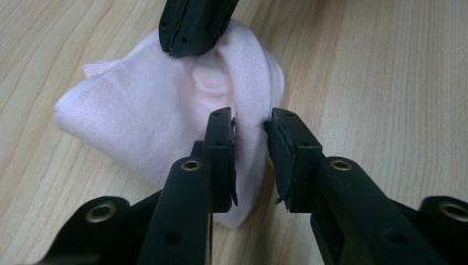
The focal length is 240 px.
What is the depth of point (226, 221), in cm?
9.8
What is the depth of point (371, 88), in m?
0.125
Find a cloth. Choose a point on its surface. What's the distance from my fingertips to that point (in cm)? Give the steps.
Where the fingertips would meet: at (255, 146), depth ~ 11.2 cm
Cloth: at (137, 108), depth ~ 9.1 cm
Ahead = object depth - fingertip depth = 9.1 - 11.2 = -2.1 cm
Right of the fingertips ~ -4.7 cm
Down from the fingertips ~ -1.6 cm
Straight-line distance = sqrt(ahead**2 + right**2 + down**2) = sqrt((-2.1)**2 + (-4.7)**2 + (-1.6)**2) = 5.4 cm
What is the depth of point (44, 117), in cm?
12.7
